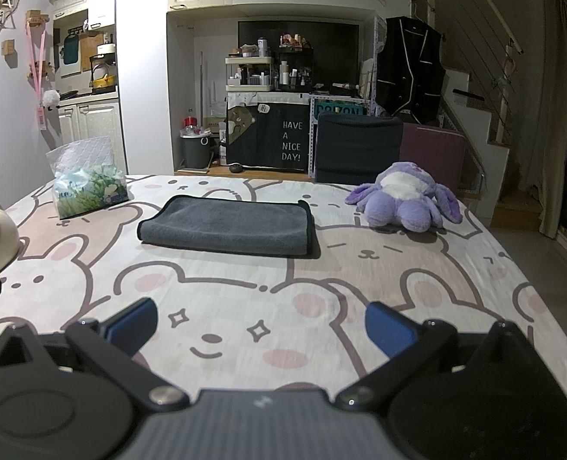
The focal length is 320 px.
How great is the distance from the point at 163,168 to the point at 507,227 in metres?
2.935

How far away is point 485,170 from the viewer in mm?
2119

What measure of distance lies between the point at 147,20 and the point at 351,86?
63.05 inches

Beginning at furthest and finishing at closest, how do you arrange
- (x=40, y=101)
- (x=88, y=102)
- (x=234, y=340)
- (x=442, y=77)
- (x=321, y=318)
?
(x=88, y=102) > (x=442, y=77) > (x=40, y=101) > (x=321, y=318) > (x=234, y=340)

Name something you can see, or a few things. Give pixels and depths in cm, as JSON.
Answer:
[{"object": "tissue pack", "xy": [89, 190], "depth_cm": 60.6}, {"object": "towel", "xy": [228, 227], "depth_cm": 56.8}, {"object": "purple plush", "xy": [406, 203], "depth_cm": 57.3}]

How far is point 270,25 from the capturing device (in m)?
2.159

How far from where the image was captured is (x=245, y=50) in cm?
204.9

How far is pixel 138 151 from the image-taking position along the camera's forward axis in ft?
7.582

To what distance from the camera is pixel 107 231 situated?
0.557 meters

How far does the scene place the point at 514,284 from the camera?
0.448 metres

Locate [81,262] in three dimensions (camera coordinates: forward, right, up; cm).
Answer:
(46.4, -33.8, -5.5)

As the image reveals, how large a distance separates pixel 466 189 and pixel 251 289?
2.362 meters

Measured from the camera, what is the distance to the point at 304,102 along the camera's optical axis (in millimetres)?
2122

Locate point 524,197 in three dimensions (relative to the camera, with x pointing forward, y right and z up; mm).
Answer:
(2418, 2298, 301)

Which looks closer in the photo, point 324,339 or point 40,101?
point 324,339

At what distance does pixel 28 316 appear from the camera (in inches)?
13.23

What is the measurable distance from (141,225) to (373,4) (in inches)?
80.11

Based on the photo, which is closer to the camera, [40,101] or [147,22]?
[40,101]
